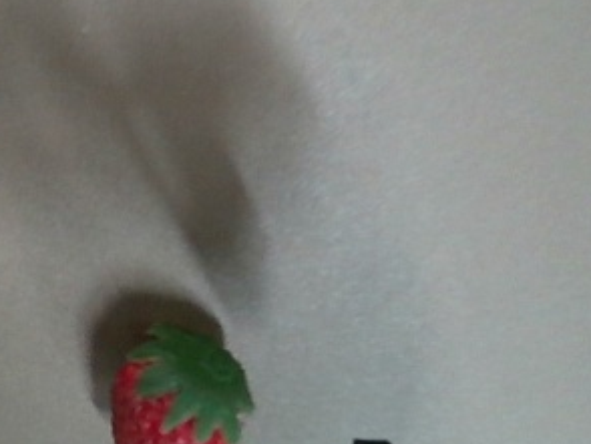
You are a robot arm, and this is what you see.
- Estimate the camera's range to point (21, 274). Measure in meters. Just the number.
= 0.159
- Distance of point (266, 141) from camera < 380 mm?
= yes
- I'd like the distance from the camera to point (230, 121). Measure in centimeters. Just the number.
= 15.6
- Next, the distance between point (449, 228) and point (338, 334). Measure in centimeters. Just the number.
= 3.6
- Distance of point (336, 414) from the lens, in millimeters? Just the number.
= 201
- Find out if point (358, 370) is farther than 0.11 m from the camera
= yes
